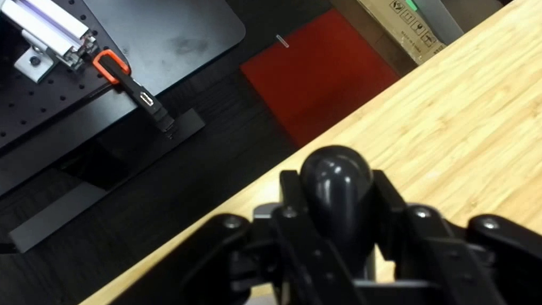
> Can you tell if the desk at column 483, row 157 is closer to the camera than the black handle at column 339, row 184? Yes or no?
no
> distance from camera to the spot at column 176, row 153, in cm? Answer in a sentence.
The spot at column 176, row 153 lies at roughly 130.2 centimetres from the camera.
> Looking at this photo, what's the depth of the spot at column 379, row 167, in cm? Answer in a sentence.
In camera coordinates, the spot at column 379, row 167 has a depth of 35.2 centimetres.
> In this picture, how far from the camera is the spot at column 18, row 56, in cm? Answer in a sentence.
Looking through the camera, the spot at column 18, row 56 is about 46.8 centimetres away.
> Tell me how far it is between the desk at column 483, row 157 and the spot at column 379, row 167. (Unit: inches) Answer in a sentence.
The distance from the desk at column 483, row 157 to the spot at column 379, row 167 is 4.0 inches.
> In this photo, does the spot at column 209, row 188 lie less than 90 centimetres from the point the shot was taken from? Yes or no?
no
